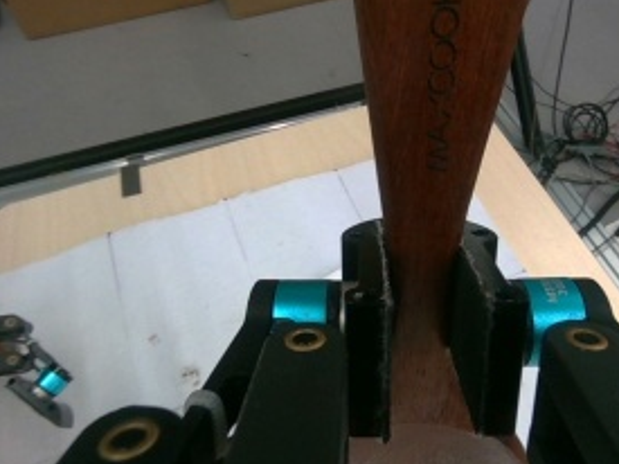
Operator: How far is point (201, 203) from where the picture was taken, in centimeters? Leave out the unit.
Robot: 56.4
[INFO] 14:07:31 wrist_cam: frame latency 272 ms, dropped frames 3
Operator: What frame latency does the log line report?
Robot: 272 ms
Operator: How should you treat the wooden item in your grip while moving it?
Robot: Hold it firmly and move smoothly.
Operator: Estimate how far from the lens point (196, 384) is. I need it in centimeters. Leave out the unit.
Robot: 43.7
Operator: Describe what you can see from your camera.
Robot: My black gripper fingers are closed around a dark brown wooden handle with lettering on it, above a light wood table partly covered with white paper. Part of another black gripper with a teal band shows at the left edge. Beyond the table are a grey floor, some cardboard at the top and a tangle of dark cables on the right.
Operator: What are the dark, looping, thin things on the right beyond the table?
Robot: They are a tangle of cables.
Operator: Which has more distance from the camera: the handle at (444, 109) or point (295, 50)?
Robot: point (295, 50)
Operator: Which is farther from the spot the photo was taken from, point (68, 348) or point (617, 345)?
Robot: point (68, 348)
